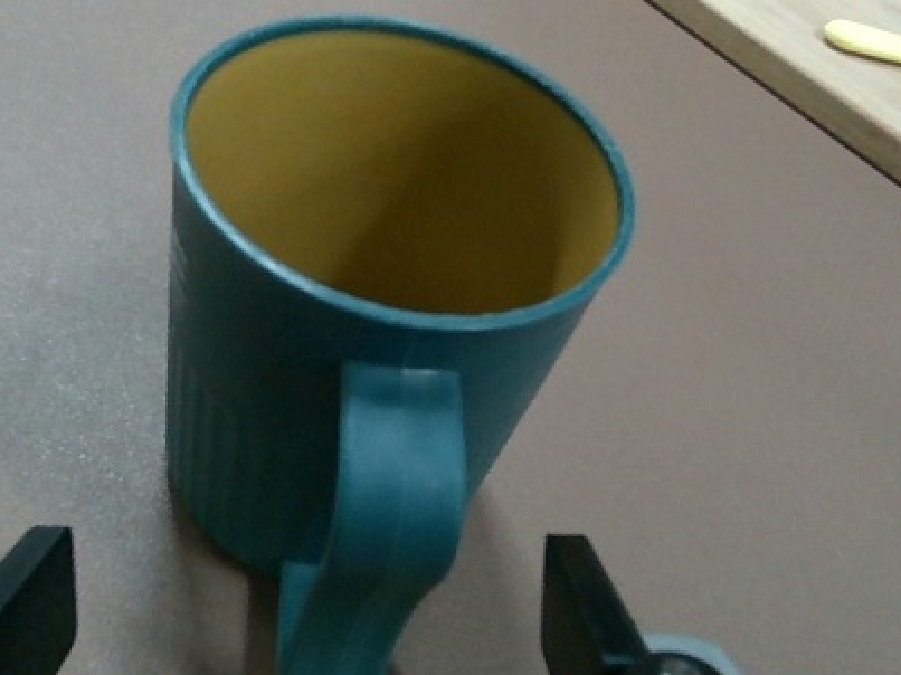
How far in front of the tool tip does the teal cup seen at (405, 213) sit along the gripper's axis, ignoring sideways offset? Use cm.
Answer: approximately 5.3 centimeters
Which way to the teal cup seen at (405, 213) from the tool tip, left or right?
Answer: right
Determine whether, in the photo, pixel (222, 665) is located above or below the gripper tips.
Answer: below
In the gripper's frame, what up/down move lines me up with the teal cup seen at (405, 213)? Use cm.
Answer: 6.9 centimeters up
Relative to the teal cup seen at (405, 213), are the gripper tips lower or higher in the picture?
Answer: lower
